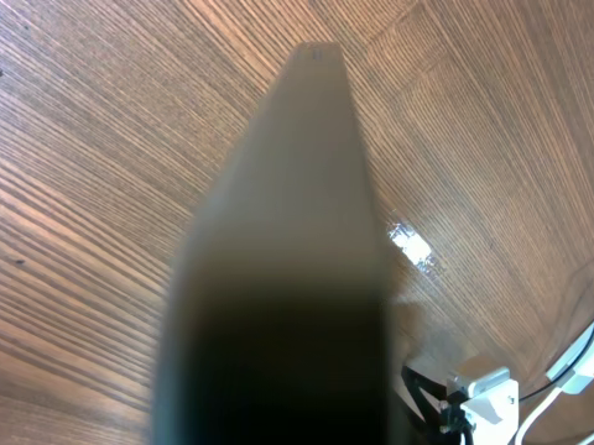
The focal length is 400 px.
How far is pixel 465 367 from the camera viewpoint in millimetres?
411

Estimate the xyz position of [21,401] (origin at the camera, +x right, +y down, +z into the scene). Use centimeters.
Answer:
(-19.1, 12.5, 29.2)

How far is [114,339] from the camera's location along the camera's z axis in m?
0.285

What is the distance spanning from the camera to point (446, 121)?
264mm

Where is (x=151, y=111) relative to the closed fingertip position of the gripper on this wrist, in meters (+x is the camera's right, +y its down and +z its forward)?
(-0.084, -0.093, 0.125)

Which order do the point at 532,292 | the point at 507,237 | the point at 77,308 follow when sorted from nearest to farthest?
the point at 77,308
the point at 507,237
the point at 532,292

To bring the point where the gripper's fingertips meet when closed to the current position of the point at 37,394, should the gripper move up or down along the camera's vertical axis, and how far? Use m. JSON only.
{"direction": "down", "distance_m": 0.087}

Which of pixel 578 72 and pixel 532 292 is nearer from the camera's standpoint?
pixel 578 72

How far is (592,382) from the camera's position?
1.665ft

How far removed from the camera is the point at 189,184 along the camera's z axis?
244 mm

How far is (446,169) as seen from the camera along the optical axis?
0.283 metres

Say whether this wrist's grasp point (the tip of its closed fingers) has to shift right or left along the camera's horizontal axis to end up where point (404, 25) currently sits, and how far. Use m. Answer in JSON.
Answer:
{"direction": "right", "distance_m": 0.056}

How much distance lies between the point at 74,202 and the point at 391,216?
20.3 cm

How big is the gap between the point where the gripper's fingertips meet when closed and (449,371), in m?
0.368

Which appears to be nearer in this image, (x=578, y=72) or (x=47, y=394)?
(x=578, y=72)

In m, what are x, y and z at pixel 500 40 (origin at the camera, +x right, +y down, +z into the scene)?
(0.130, -0.117, 0.245)

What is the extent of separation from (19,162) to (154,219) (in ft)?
0.236

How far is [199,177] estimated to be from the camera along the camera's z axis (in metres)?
0.244

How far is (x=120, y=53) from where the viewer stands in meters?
0.204

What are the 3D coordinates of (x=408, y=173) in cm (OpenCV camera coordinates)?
(7.9, -3.4, 27.7)

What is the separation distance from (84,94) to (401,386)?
342mm

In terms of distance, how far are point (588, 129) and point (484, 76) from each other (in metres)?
0.117

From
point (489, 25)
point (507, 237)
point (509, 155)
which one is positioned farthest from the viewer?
point (507, 237)

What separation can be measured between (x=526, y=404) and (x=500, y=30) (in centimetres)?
46.2

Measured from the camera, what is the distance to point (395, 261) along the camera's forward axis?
31.3 centimetres

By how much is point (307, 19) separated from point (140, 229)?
15.5 cm

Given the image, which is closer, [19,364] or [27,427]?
[19,364]
